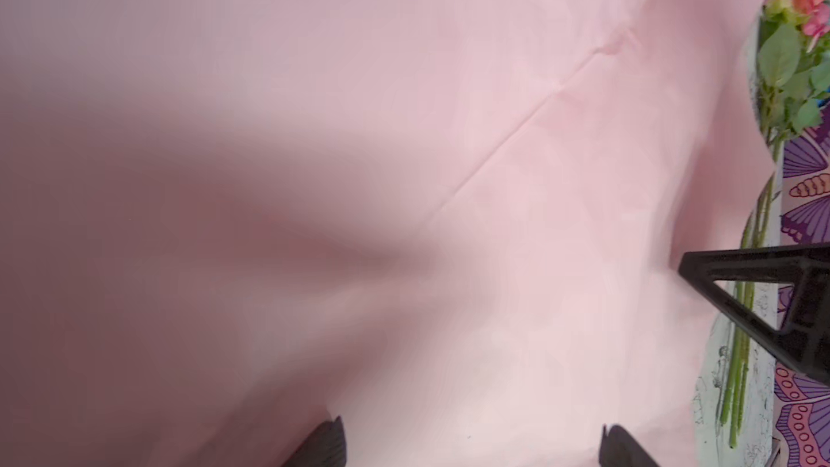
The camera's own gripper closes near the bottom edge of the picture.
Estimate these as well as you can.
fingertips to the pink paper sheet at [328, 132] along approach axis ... 0.034 m
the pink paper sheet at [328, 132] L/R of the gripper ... left
